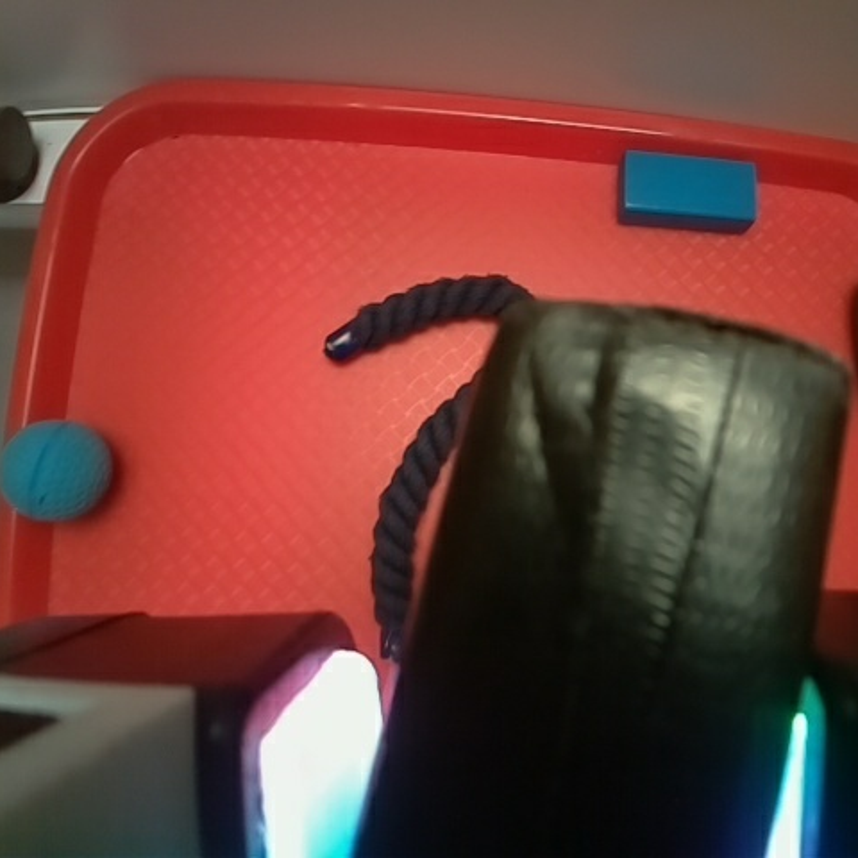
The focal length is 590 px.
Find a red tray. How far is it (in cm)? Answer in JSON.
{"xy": [224, 218], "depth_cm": 26.1}
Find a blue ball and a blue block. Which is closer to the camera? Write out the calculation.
Blue ball: pixel (58, 463), depth ≈ 21.9 cm
Blue block: pixel (681, 192), depth ≈ 26.0 cm
Comparison: 21.9 < 26.0
Closer: blue ball
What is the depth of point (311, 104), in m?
0.255
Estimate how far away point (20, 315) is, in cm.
25.7
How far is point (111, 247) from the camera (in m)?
0.257
